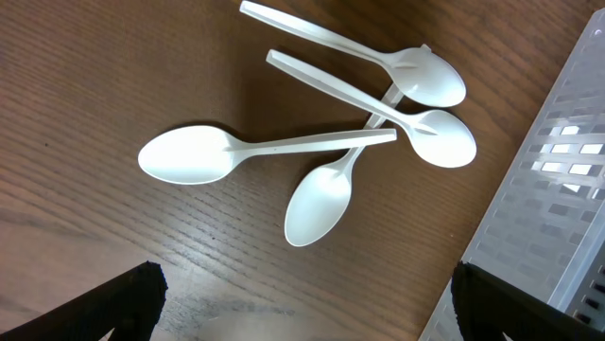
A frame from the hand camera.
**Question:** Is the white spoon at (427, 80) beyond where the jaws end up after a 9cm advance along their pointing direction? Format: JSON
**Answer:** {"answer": true}

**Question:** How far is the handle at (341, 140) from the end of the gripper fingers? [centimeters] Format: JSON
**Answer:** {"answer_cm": 12.7}

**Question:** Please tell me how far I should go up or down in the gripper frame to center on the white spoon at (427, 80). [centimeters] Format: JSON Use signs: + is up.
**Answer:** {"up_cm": 3.5}

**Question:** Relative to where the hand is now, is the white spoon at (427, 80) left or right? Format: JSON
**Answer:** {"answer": "right"}

